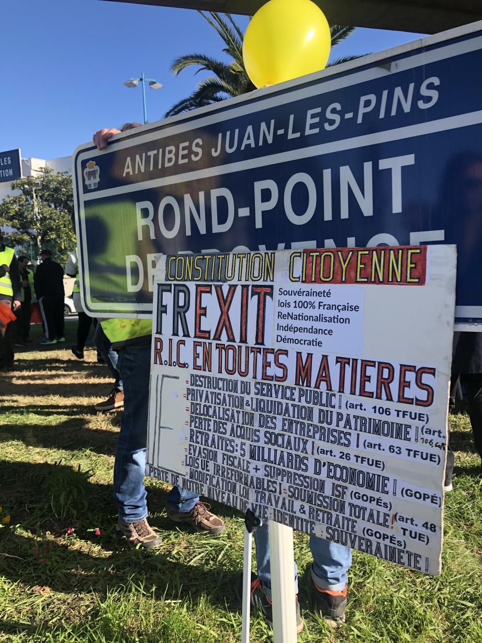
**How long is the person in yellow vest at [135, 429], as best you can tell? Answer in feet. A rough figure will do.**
5ft

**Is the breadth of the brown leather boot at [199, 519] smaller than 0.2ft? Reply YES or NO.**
NO

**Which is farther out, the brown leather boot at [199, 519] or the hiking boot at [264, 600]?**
the brown leather boot

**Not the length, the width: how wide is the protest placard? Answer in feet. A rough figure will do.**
3ft

